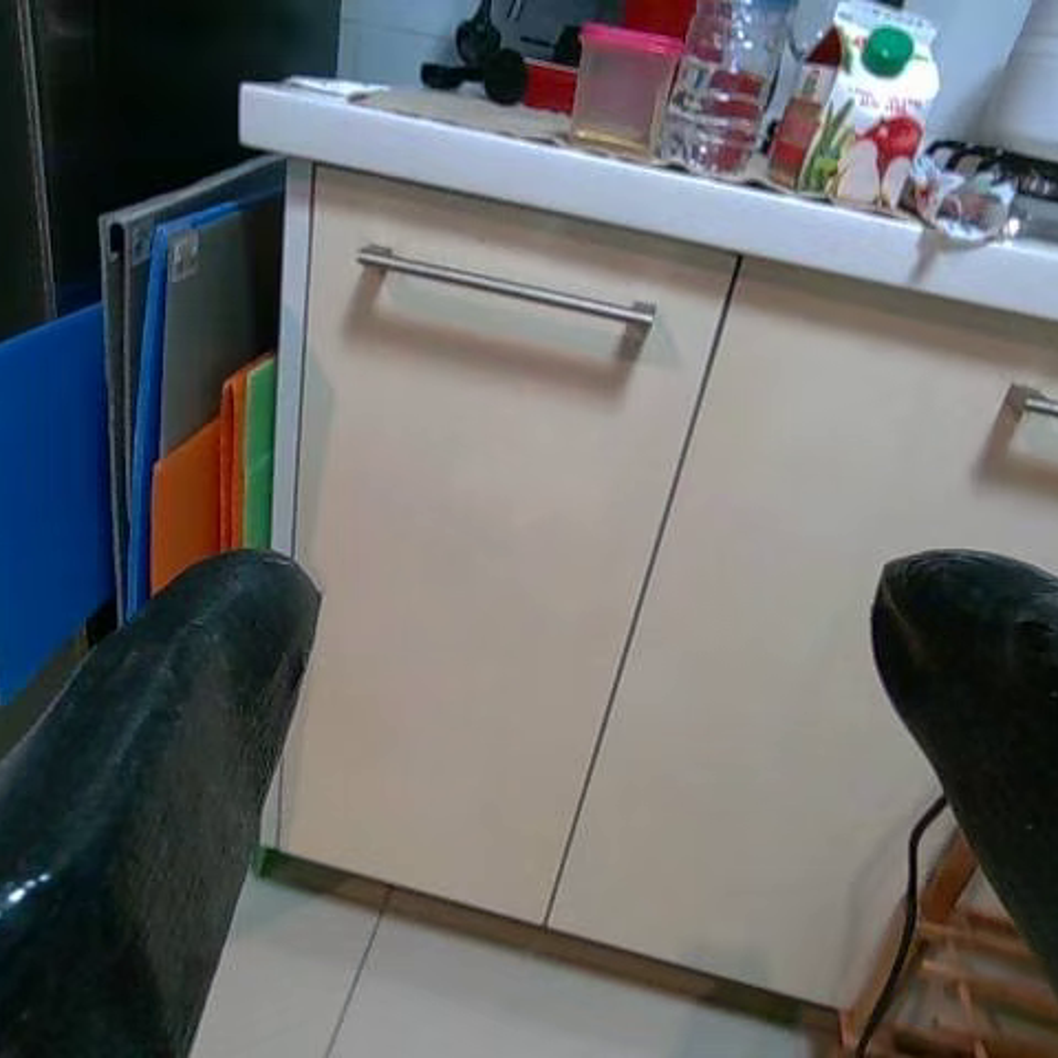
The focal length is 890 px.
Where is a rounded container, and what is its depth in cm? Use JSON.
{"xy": [737, 38], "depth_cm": 53.2}
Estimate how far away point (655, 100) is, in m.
0.532
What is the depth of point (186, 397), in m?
0.600
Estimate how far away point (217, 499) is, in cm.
66.1
